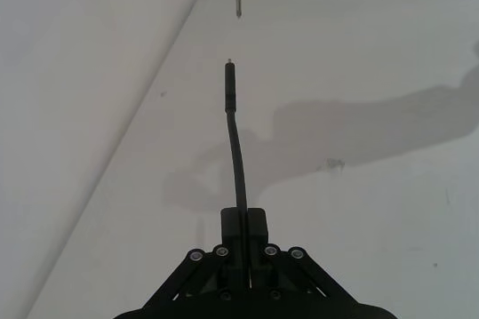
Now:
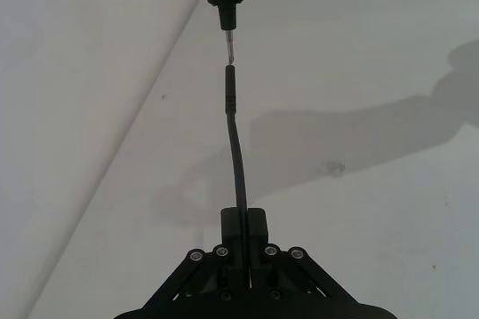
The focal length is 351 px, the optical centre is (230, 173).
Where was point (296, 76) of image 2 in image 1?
[296, 74]
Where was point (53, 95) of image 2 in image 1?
[51, 93]
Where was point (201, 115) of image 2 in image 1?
[200, 113]
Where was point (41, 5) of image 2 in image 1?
[38, 2]
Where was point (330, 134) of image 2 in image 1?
[330, 132]
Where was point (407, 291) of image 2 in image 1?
[408, 290]
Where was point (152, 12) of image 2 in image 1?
[151, 9]
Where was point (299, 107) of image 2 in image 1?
[299, 105]
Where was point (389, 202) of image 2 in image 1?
[390, 200]
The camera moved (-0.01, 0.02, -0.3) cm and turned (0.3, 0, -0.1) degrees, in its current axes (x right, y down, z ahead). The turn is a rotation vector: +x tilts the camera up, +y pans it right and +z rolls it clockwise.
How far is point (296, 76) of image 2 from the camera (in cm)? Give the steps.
In image 1: (296, 74)
Lens distortion: small
With the camera's turn undone = (296, 74) rotated by (-0.3, 0, 0.1) degrees = (296, 76)
Parallax in x = 296 - 296 = 0 px, too small to triangulate
Estimated depth ≈ 49.0 cm
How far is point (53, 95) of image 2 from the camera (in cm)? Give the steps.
In image 1: (51, 93)
Lens distortion: small
With the camera's turn undone = (51, 93) rotated by (-0.3, 0, 0.1) degrees = (51, 95)
Parallax in x = 51 - 53 = -2 px, too small to triangulate
Estimated depth ≈ 43.0 cm
